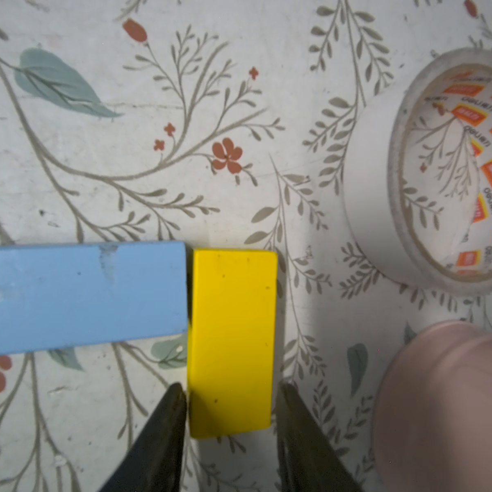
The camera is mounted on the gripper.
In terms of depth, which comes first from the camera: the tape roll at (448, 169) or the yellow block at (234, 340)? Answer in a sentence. Comparing how far the tape roll at (448, 169) and the yellow block at (234, 340) are from the camera, the nearer is the yellow block.
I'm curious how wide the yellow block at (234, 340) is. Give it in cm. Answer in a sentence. A grasp on the yellow block at (234, 340) requires a jaw opening of about 3.1 centimetres.
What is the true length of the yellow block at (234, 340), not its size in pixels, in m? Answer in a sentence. Taking its longest dimension, the yellow block at (234, 340) measures about 0.061 metres.
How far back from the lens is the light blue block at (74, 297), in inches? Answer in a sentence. Looking through the camera, the light blue block at (74, 297) is about 3.2 inches away.
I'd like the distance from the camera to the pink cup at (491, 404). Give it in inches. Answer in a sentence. In camera coordinates, the pink cup at (491, 404) has a depth of 3.8 inches.
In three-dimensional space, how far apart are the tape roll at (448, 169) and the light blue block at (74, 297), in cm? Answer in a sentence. The direct distance between the tape roll at (448, 169) and the light blue block at (74, 297) works out to 17.3 centimetres.
